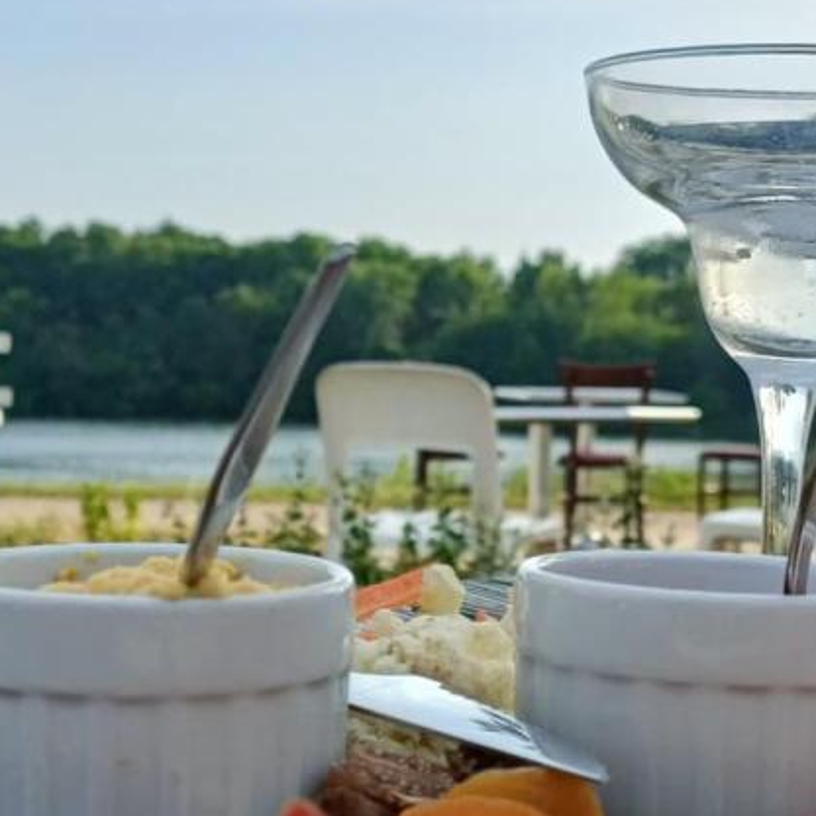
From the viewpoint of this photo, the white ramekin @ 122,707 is 58.4 cm away.
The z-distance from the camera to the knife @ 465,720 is 61.0 cm.
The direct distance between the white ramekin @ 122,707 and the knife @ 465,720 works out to 7.4 cm.
